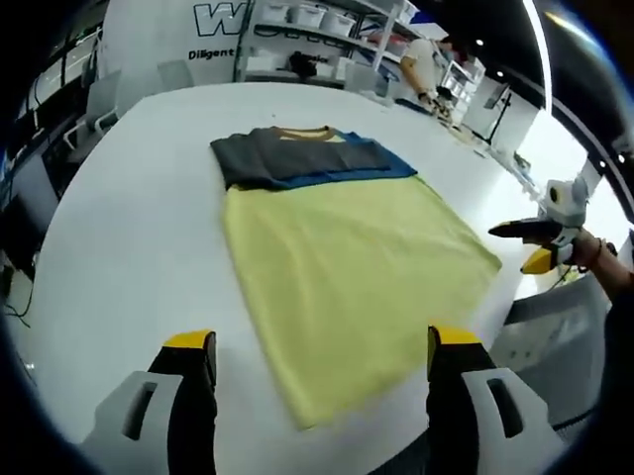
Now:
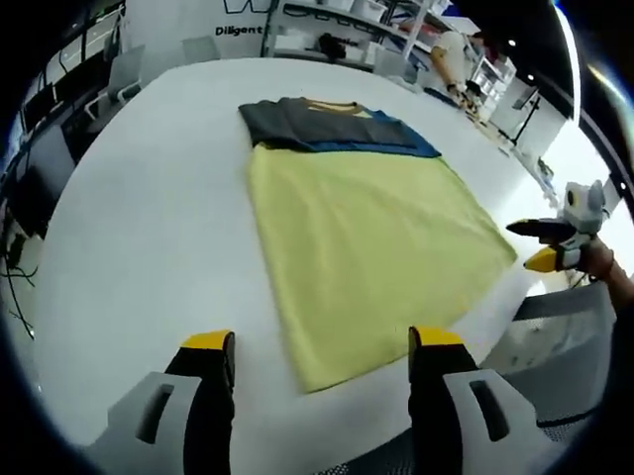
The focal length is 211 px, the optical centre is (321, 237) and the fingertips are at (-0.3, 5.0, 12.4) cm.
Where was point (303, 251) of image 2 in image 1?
[285, 298]
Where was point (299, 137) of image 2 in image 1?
[272, 173]
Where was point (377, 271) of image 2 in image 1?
[361, 307]
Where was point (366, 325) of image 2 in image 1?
[354, 361]
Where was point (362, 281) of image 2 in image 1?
[346, 320]
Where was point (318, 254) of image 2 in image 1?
[301, 301]
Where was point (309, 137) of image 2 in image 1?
[282, 172]
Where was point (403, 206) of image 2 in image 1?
[382, 234]
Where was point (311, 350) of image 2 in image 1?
[300, 388]
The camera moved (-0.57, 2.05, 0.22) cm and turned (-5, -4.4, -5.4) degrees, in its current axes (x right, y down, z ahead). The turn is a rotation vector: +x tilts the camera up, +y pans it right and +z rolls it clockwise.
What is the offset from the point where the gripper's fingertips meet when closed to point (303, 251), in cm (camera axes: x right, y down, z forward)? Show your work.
Match in image 1: (285, 298)
Lens distortion: too large to triangulate
Estimated depth ≈ 16.7 cm
Right of the camera = (x - centre x) * depth / focal length = (303 - 321) * 16.7 / 211 = -1.4 cm
Down from the camera = (y - centre y) * depth / focal length = (251 - 237) * 16.7 / 211 = 1.1 cm
From the fingertips = (right, down, depth) - fingertips = (-1.4, 1.1, 16.7) - (-0.3, 5.0, 12.4) = (-1.1, -3.9, 4.3) cm
Between the fingers? no
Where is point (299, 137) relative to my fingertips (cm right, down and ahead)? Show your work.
Match in image 1: (272, 173)
Lens distortion: too large to triangulate
Estimated depth ≈ 25.5 cm
Right of the camera ≈ -2.9 cm
Down from the camera ≈ -13.3 cm
From the fingertips = (right, down, depth) - fingertips = (-2.9, -13.3, 25.5) - (-0.3, 5.0, 12.4) = (-2.6, -18.3, 13.1) cm
Between the fingers? no
